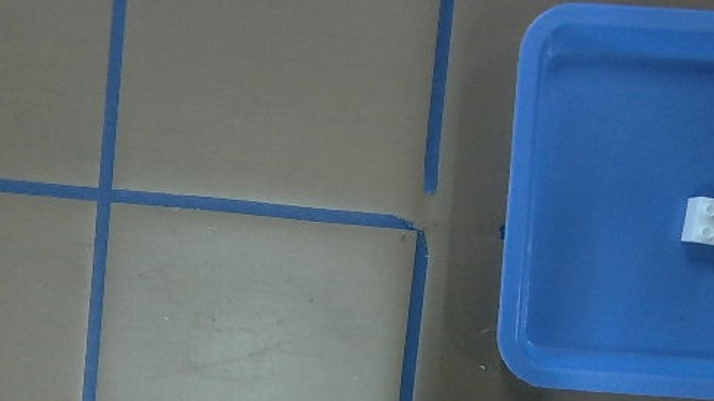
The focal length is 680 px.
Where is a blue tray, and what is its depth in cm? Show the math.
Location: (651, 109)
Opposite edges: (665, 394), (689, 10)
Size in pixels = √((689 − 665)² + (394 − 10)²) = 385 px
Physical size ≈ 26.2 cm
Distance from the camera = focal length × physical size ÷ size in pixels = 680 × 26.2 ÷ 385 = 46.3 cm
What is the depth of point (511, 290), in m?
0.470
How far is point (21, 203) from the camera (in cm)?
51.3
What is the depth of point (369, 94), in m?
0.500
